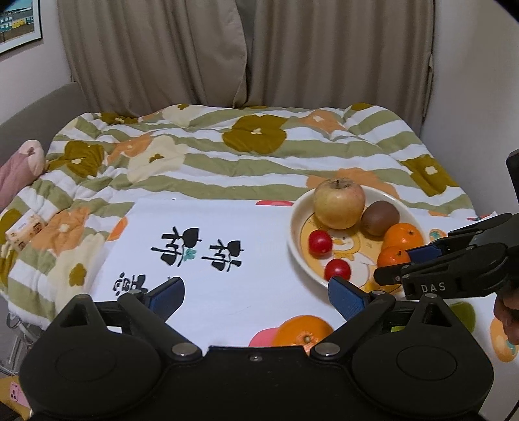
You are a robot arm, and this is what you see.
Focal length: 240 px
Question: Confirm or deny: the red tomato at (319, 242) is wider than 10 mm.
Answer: yes

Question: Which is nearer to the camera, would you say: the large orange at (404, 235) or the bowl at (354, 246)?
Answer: the large orange

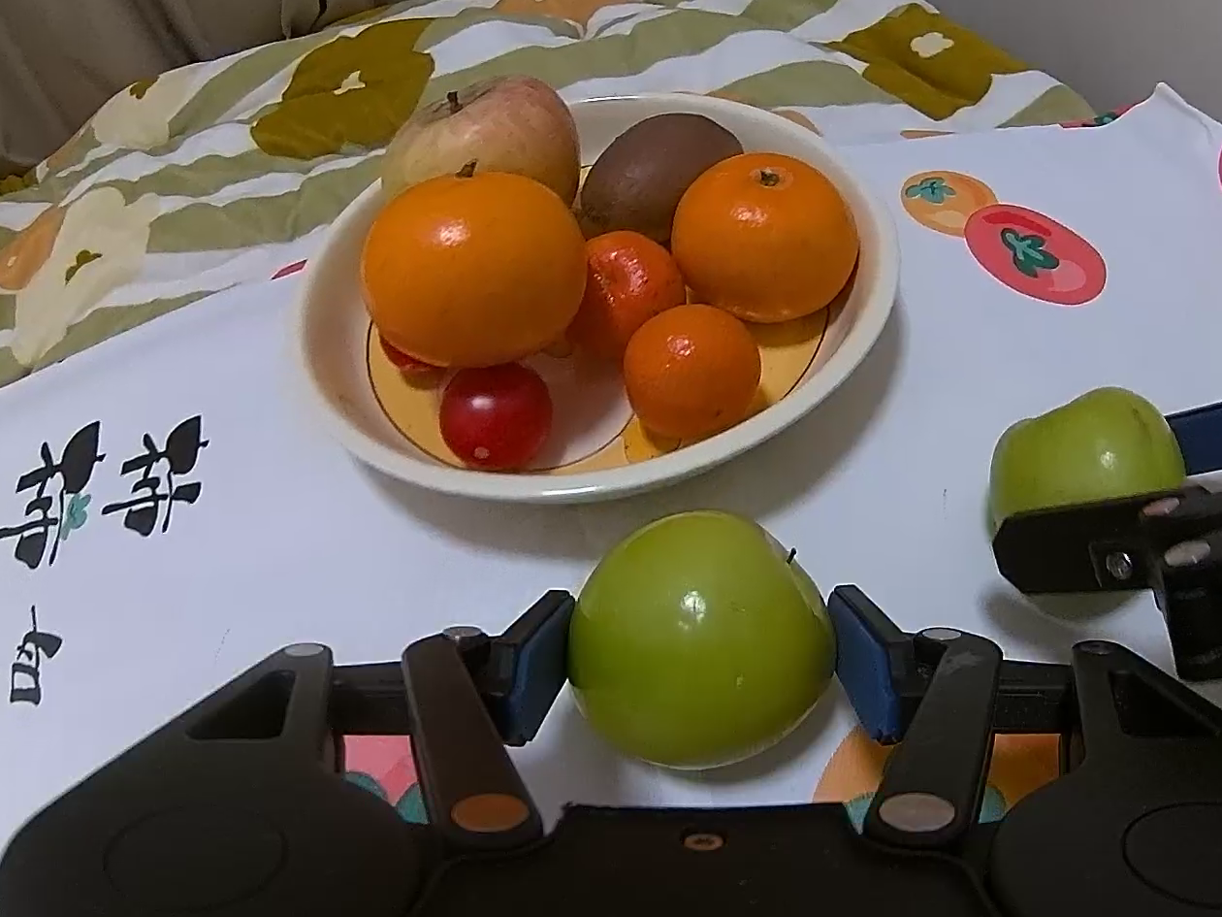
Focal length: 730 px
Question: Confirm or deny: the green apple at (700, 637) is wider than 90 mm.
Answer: no

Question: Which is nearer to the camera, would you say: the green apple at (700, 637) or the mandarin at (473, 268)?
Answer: the green apple

